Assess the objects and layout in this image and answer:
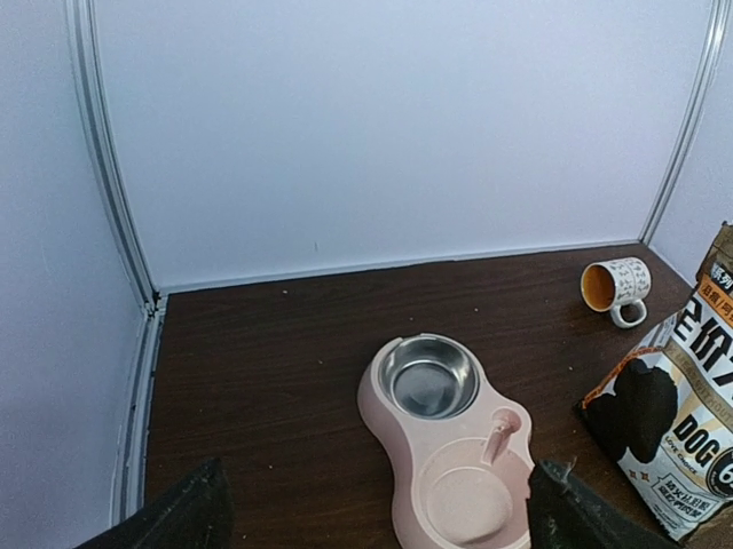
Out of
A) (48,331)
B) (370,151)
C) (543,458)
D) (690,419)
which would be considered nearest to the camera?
(690,419)

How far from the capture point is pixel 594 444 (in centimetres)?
41.8

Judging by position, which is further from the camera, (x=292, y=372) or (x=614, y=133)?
(x=614, y=133)

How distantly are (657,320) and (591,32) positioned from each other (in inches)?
22.01

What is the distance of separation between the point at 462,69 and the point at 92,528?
0.773 meters

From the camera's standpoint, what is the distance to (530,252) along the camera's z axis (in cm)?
76.2

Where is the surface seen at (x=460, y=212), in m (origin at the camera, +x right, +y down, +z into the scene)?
(0.155, -0.136, 0.691)

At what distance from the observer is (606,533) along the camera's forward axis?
5.4cm

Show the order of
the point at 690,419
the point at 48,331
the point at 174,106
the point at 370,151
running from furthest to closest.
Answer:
the point at 370,151
the point at 174,106
the point at 48,331
the point at 690,419

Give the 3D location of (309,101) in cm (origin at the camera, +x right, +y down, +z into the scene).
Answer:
(-9.6, -26.4, 50.2)

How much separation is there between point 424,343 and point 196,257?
1.317 ft

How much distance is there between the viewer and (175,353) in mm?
492

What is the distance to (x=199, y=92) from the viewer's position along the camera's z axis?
0.447 metres

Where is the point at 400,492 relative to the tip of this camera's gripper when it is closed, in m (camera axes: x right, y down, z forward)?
(0.022, 0.154, 0.255)

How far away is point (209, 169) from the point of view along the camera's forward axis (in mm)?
520

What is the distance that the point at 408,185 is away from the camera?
2.070 feet

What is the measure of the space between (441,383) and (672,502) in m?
0.322

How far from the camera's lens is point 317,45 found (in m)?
0.454

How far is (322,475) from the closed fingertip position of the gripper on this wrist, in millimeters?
332

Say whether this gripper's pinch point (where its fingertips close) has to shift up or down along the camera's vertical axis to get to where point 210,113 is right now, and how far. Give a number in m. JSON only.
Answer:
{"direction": "up", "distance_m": 0.295}

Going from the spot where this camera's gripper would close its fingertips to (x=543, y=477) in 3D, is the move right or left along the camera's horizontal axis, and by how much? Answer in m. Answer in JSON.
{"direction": "right", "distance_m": 0.042}

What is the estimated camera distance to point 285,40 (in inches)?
17.26

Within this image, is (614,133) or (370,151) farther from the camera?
(614,133)

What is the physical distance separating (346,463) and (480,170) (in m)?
0.521

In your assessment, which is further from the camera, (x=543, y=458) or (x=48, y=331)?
(x=543, y=458)

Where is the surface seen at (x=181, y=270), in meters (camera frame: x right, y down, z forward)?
(-0.336, -0.027, 0.606)

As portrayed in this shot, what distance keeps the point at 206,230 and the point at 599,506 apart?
62.2 centimetres
